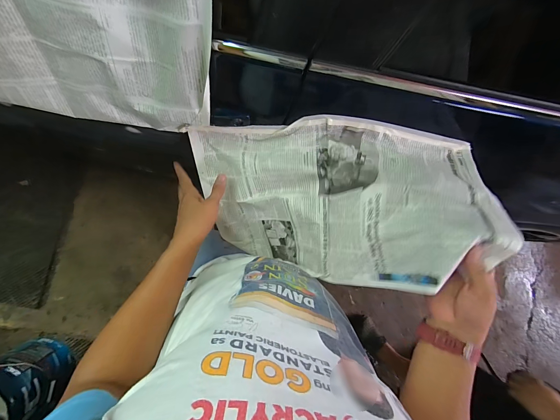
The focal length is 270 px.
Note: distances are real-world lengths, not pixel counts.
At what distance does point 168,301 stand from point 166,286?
0.02 meters

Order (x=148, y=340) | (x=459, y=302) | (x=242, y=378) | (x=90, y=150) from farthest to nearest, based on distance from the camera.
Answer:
(x=90, y=150) → (x=148, y=340) → (x=459, y=302) → (x=242, y=378)

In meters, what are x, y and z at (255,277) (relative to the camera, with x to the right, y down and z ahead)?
(-0.040, 0.109, 0.436)

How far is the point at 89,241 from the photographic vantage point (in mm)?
1385

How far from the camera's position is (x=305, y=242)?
1.651ft

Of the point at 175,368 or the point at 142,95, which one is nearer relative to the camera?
the point at 175,368

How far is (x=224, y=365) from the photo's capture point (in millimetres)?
234

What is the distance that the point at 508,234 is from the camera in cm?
33.9

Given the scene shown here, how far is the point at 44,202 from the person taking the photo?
1410 millimetres

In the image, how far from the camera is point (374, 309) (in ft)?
5.09

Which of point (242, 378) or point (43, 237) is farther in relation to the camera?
point (43, 237)

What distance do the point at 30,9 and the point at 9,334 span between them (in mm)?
1531

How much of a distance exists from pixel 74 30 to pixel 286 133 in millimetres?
332

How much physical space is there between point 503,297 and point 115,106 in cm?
211.0

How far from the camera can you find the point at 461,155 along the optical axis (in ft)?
1.58

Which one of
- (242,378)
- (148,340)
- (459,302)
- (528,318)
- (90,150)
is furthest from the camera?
(528,318)

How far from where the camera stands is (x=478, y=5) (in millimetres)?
1392

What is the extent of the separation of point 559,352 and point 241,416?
90.84 inches

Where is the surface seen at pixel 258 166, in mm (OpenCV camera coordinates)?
(-40, -81, 500)

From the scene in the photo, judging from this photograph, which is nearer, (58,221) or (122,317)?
(122,317)

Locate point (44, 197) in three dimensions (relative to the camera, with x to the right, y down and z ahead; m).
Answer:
(-1.221, -0.066, 1.403)

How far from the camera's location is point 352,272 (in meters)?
0.43

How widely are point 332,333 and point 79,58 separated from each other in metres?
0.53
